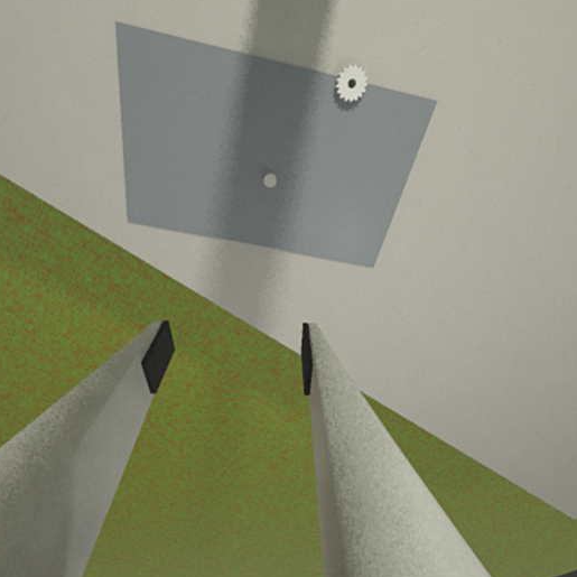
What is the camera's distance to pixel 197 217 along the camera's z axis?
1.321 feet

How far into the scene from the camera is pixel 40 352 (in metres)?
1.530

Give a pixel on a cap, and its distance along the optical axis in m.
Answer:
(270, 179), 0.368 m

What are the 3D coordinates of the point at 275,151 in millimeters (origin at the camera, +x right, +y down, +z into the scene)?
(-17, -165, 364)

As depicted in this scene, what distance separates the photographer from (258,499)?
88.90 inches

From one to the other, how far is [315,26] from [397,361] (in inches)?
19.20

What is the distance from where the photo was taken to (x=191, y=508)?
231.8cm

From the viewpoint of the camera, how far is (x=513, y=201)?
400mm

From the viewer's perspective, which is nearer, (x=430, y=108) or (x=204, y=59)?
(x=204, y=59)

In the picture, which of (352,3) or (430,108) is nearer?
(352,3)

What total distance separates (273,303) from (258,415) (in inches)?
59.29

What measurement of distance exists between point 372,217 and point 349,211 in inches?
1.33

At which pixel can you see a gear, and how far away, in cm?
(357, 83), 32.2 cm

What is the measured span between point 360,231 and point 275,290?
0.152m

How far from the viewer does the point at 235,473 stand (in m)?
2.087

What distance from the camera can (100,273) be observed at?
1311mm

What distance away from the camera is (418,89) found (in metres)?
0.337

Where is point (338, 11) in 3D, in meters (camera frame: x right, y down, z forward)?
(0.050, -0.278, 0.303)

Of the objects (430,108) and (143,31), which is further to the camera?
(430,108)
